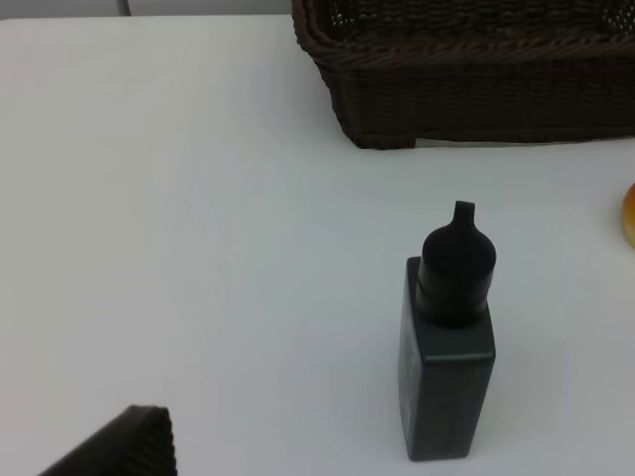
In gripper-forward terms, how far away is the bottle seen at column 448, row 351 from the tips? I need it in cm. 15.1 centimetres
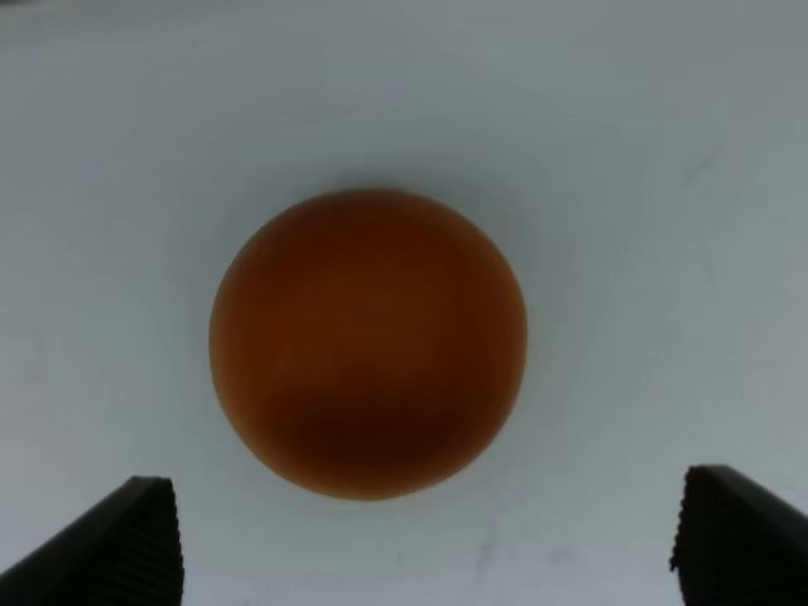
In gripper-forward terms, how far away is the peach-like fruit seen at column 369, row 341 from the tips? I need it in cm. 1.8 centimetres
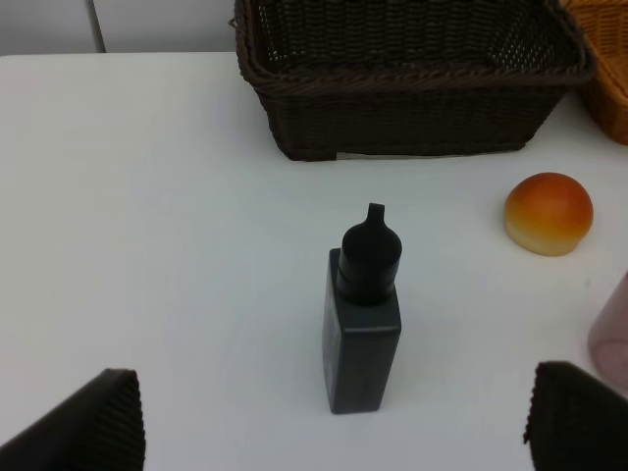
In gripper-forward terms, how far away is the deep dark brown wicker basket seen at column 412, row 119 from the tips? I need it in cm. 39.1 centimetres
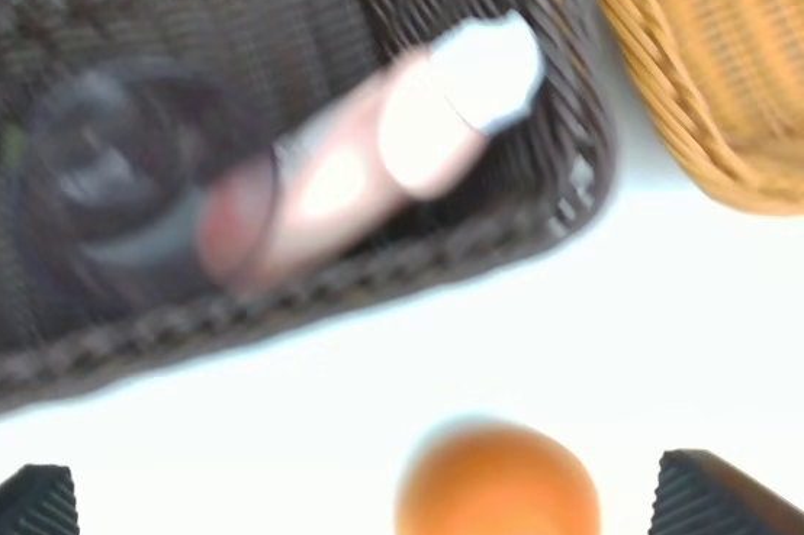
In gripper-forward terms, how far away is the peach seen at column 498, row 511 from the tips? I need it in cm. 10.2 centimetres
